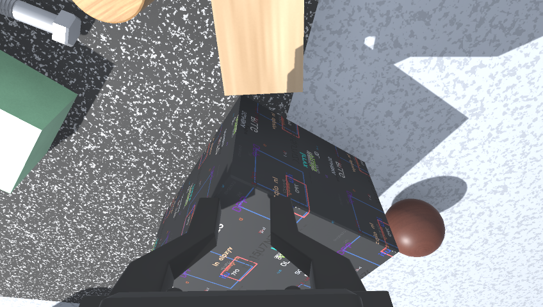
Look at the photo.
How far in front of the end effector tip, along its axis, is the ball?

approximately 4.4 centimeters

Tell me how much farther the gripper must advance to line up with the bolt.

approximately 6.8 centimeters

Advance the TCP 5 centimeters along its approach direction: would it remain short of pixel (524, 158)? Answer yes or no.

yes

How much more must the gripper move forward for its fingers to be level with pixel (352, 141)?

approximately 7.9 centimeters

If the end effector travels 3 centimeters straight along where it's pointed, does it stop short of pixel (144, 105)? Answer yes or no.

yes

How far must the arm move sideways so the gripper is aligned with pixel (524, 158)?

right by 19.5 centimeters

